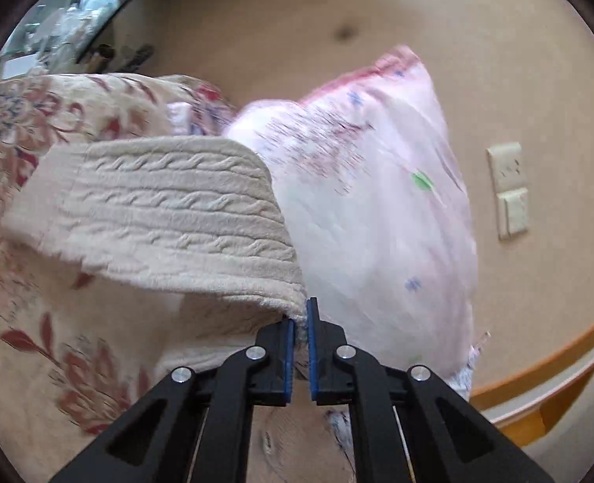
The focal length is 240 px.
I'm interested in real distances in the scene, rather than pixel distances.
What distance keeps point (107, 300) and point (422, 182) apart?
0.322 meters

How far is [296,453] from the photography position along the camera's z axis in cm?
25.5

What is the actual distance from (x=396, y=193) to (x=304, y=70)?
269mm

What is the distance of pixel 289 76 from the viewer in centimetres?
34.1

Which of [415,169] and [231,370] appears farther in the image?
[415,169]

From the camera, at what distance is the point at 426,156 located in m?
0.238

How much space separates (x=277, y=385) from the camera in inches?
2.56

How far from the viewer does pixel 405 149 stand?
9.53 inches

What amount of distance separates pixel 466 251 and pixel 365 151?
0.591ft

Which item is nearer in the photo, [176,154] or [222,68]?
[176,154]

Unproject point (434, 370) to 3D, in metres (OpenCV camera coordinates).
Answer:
(0.231, 0.216, 0.317)

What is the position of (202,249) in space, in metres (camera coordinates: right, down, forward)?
(-0.037, 0.003, 0.091)

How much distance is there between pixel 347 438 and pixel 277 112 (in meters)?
0.598

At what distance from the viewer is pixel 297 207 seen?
9.14 inches

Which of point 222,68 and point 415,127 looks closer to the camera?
point 415,127

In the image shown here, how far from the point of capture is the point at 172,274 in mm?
78

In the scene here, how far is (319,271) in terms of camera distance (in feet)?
0.794
